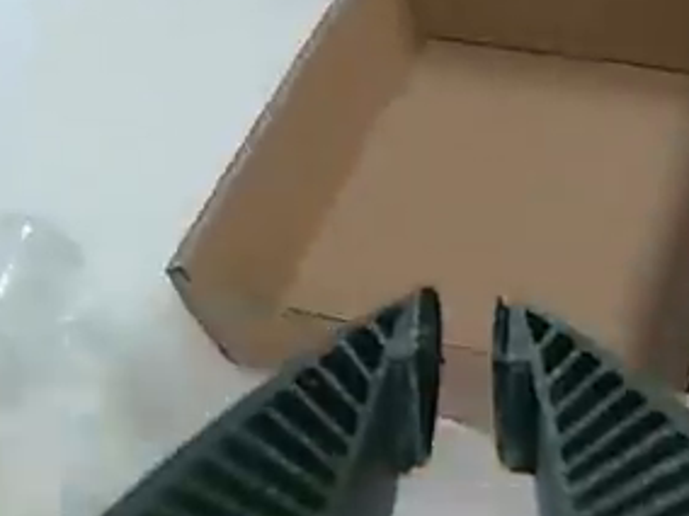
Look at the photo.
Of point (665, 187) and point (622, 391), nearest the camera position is point (622, 391).
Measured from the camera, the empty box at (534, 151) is 38.8 centimetres away.
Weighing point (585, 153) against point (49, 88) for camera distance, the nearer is point (585, 153).
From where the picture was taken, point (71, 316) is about 38.8 centimetres away.
